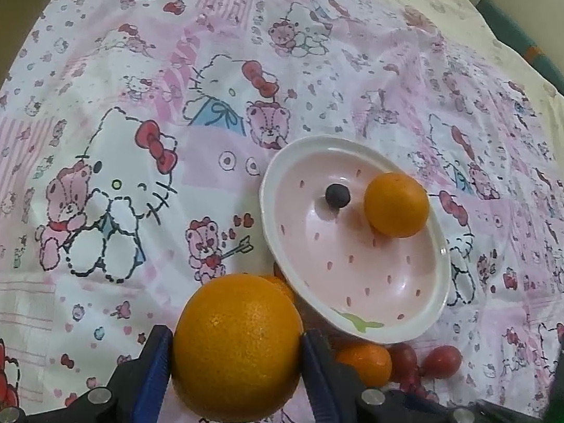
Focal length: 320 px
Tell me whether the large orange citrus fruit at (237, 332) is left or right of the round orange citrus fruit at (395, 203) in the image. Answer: left
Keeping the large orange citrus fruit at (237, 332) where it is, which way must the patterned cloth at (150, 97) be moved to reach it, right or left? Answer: right
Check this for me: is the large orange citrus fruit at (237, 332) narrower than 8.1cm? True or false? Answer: True
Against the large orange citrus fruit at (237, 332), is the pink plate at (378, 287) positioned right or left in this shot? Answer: right
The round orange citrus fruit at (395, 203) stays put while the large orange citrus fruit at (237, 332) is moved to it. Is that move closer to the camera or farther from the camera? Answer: farther
